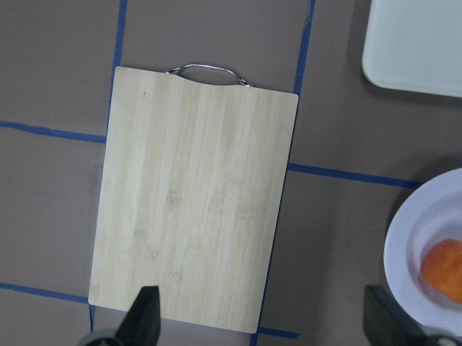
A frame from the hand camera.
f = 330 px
- Would a ruler show the light wooden cutting board as wider than 40 centimeters? Write 1 for yes and 0 for no.
- 0
- Camera distance of the light wooden cutting board, in centimeters?
- 45.5 centimeters
- The light wooden cutting board length, in centimeters?
- 35.6 centimeters
